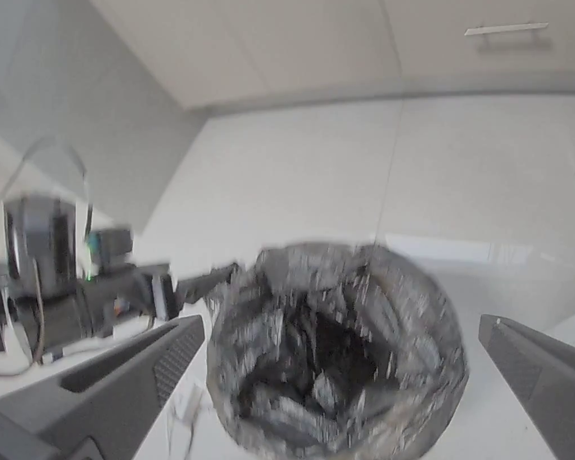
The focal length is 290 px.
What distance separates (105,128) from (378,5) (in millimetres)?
823

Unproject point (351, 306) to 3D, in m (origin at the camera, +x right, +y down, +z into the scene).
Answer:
(0.068, 0.085, 0.316)

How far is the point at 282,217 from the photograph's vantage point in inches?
27.75

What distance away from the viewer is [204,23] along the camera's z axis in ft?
2.014

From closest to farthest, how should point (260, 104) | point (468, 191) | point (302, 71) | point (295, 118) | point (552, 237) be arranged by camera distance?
point (552, 237) → point (468, 191) → point (302, 71) → point (295, 118) → point (260, 104)

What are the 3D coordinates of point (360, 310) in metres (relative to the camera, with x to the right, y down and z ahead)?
(0.077, 0.089, 0.311)

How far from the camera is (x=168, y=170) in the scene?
39.60 inches

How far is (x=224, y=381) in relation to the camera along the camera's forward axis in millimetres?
307

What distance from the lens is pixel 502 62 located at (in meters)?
0.419

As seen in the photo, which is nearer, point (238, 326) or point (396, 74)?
point (238, 326)

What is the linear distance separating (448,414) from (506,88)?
2.293ft

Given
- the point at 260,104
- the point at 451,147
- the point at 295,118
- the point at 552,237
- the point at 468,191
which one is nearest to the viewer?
the point at 552,237

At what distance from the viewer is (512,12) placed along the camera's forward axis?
1.049 ft

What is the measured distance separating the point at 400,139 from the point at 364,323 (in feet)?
1.579

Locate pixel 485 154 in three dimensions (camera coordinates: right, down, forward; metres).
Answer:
(0.411, -0.146, 0.506)

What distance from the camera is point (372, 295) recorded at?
0.282m

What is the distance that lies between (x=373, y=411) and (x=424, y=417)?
0.165 feet

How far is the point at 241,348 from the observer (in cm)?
33.6

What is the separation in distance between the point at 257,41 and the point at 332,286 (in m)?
0.606

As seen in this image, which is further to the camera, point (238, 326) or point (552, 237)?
point (552, 237)

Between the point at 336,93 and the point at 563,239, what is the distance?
0.667 metres

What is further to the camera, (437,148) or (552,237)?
(437,148)

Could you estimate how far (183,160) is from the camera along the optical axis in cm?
105.0
